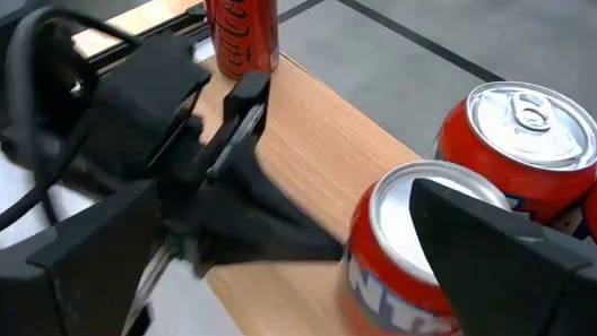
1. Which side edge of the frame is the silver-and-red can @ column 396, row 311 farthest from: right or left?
left
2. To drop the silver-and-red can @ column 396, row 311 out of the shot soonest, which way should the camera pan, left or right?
left
